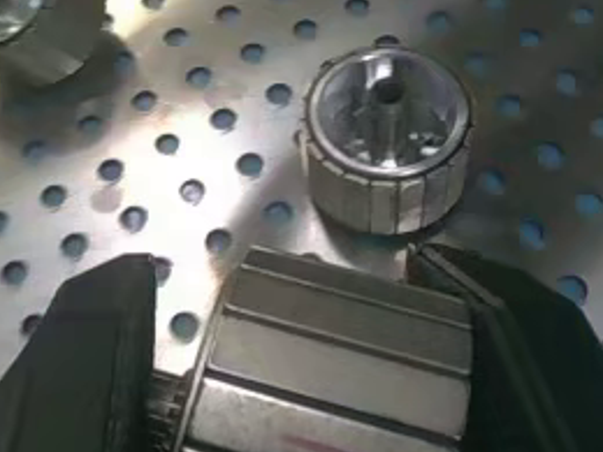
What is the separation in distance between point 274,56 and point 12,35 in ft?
0.211

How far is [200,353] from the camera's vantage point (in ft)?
0.251

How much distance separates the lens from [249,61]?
23.0 cm

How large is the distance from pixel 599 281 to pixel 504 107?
0.048 metres

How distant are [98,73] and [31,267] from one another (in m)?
0.056

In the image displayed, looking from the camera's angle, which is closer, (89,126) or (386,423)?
(386,423)

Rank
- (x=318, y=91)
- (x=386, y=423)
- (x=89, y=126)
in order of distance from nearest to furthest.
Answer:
(x=386, y=423), (x=318, y=91), (x=89, y=126)

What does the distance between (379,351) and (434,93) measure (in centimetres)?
12.0

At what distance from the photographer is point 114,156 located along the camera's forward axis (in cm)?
21.8

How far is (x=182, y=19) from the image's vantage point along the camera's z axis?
23.7 cm

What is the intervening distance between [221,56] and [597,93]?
0.089m

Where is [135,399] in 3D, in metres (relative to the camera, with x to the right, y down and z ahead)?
(-0.014, 0.014, 0.075)

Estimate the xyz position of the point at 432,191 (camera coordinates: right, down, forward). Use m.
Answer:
(0.026, -0.007, 0.191)

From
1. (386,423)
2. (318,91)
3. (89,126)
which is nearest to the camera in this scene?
(386,423)

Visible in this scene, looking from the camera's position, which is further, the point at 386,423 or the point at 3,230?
the point at 3,230

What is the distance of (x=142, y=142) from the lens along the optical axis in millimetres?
219

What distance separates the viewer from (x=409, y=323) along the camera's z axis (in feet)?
0.266

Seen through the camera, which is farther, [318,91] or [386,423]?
[318,91]

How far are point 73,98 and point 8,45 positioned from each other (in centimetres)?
2.4

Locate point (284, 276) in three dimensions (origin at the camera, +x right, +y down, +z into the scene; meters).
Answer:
(-0.002, 0.005, 0.083)

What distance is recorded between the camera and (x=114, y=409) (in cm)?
7.0

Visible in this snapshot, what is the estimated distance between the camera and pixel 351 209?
0.196 meters

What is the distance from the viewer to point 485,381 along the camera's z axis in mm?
79
